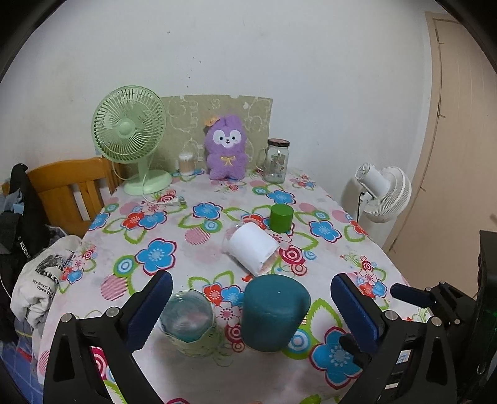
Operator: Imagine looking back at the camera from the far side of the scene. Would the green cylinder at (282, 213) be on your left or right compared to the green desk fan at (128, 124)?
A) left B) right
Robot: A
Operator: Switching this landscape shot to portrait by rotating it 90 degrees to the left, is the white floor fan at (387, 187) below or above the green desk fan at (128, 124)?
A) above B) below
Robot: A
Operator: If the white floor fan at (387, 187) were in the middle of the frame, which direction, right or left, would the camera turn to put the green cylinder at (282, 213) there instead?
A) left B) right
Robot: A
